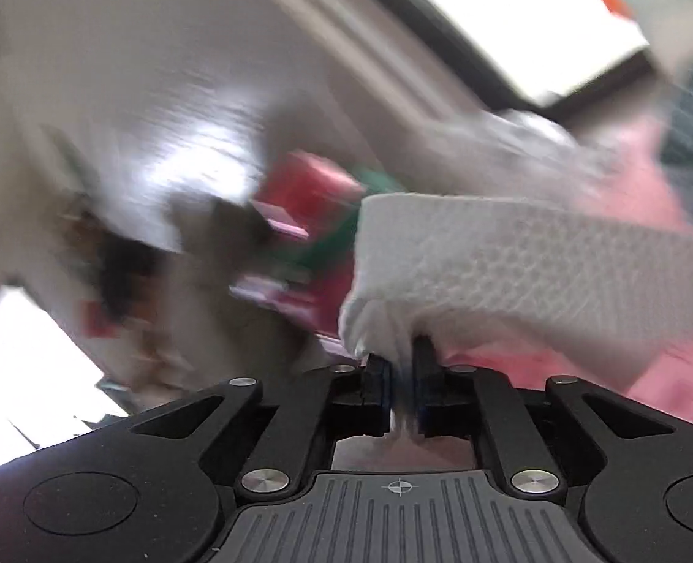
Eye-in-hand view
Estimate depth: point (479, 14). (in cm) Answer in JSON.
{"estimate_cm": 54.0}
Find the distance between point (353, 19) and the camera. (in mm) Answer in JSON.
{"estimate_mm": 588}
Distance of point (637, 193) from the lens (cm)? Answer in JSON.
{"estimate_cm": 28.3}
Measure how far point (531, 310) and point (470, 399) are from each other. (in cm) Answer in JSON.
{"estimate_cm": 3.5}
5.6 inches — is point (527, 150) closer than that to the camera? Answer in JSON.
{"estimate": false}
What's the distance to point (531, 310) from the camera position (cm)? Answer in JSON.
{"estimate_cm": 11.2}
